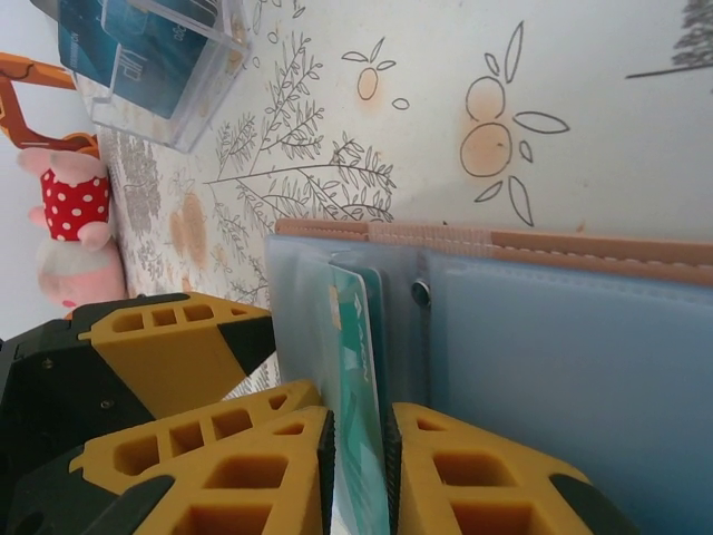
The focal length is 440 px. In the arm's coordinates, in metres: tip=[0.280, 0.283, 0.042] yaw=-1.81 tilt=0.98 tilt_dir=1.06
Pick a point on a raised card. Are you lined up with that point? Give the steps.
Raised card: pixel (355, 334)
Where the gripper would land, going straight down: (436, 395)
Offset right in the image ≈ -0.019 m
Offset up in the image ≈ 0.012 m
Image right, in the arm's axes = (cos(yaw), sin(yaw)) = (cos(-1.81), sin(-1.81)) = (-0.237, -0.972)
Image up, in the arm's axes = (-sin(yaw), cos(yaw)) = (0.972, -0.237)
Move = offset right × image right + offset up × image up = -0.019 × (-0.237, -0.972) + 0.012 × (0.972, -0.237) = (0.016, 0.016) m
New position = tip + move = (0.280, 0.283) + (0.016, 0.016) = (0.296, 0.299) m
Distance to move = √(0.016² + 0.016²) = 0.023 m
Lined up (within 0.02 m)? 0.023 ≥ 0.02, so no
